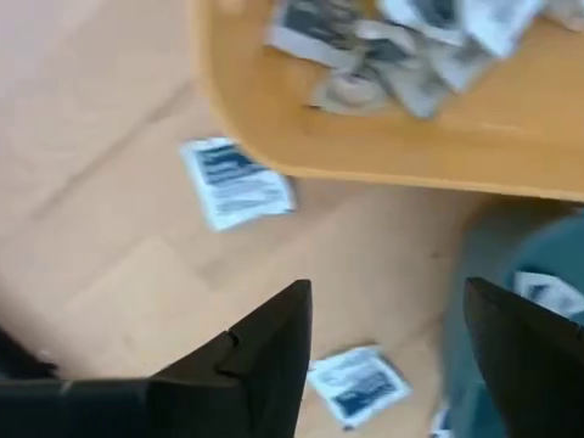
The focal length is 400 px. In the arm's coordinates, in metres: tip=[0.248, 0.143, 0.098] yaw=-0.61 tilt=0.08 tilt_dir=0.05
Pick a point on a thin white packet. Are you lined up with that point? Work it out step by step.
Thin white packet: at (312, 28)
Going straight down, the gripper lands at: (357, 202)
Error right in the picture ≈ -0.021 m
Error up in the picture ≈ 0.082 m
Picture right, in the arm's axes = (cos(yaw), sin(yaw)) = (cos(-0.61), sin(-0.61)) = (0.820, -0.573)
Picture up, in the arm's axes = (-sin(yaw), cos(yaw)) = (0.573, 0.820)
Move = error right × picture right + error up × picture up = -0.021 × (0.820, -0.573) + 0.082 × (0.573, 0.820) = (0.030, 0.079) m
Target = tip + move = (0.248, 0.143) + (0.030, 0.079) = (0.278, 0.222) m
Distance to move = √(0.030² + 0.079²) = 0.085 m
Lined up (within 0.02 m)? 0.085 ≥ 0.02, so no
